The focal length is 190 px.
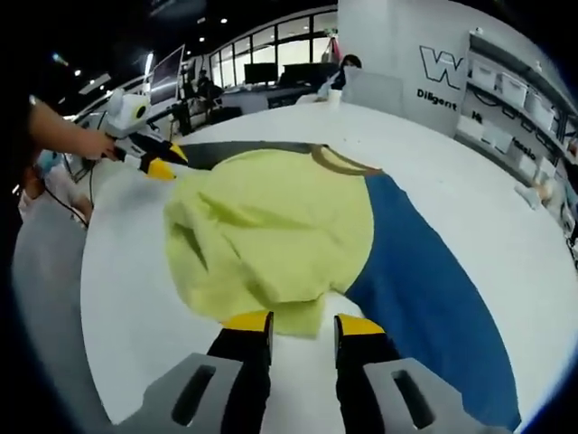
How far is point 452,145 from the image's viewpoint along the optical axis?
504 mm

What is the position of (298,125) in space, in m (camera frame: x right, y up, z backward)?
(-0.002, 0.290, -0.494)

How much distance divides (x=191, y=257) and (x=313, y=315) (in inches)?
5.21

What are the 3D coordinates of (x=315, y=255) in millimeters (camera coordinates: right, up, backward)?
(15, -27, -173)

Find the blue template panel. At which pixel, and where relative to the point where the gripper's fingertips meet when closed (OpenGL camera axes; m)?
(424, 285), offset (0.105, 0.001, -0.016)

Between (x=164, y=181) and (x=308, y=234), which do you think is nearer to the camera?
(x=308, y=234)

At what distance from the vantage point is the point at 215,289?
0.485ft

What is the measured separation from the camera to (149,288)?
0.479 ft

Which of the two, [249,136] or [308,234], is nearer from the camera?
[308,234]

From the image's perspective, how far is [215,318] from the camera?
13.0 cm

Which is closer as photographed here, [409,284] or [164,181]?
[409,284]

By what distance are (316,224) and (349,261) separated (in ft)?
0.18

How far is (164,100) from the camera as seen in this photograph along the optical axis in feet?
1.61

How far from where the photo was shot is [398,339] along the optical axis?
113 mm

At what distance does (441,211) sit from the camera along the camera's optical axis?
0.22m

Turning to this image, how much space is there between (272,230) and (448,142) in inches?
30.12

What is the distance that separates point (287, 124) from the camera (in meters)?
0.51

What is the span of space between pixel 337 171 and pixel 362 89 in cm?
100.2
